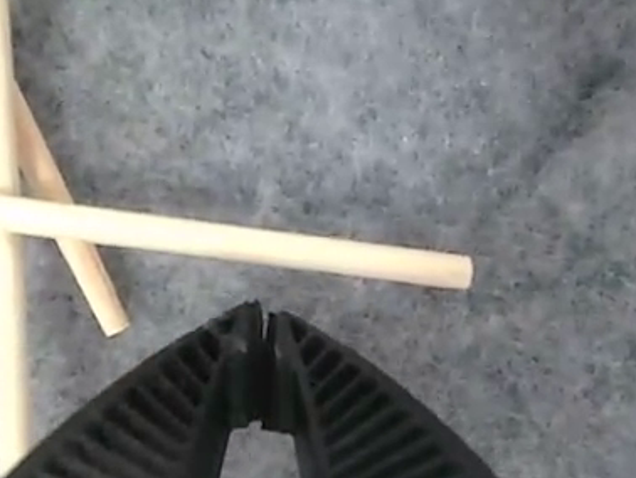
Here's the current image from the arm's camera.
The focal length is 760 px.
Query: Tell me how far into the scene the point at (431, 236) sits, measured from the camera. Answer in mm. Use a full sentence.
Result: Measured from the camera, the point at (431, 236) is 148 millimetres away.
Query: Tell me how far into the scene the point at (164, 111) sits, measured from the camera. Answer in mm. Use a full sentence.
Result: Measured from the camera, the point at (164, 111) is 139 millimetres away.
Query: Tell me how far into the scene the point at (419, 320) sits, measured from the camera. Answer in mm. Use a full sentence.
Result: Measured from the camera, the point at (419, 320) is 148 millimetres away.
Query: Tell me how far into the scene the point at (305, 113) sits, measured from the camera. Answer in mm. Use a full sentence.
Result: Measured from the camera, the point at (305, 113) is 144 millimetres away.
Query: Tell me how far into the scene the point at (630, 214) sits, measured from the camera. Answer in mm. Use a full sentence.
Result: Measured from the camera, the point at (630, 214) is 157 millimetres away.
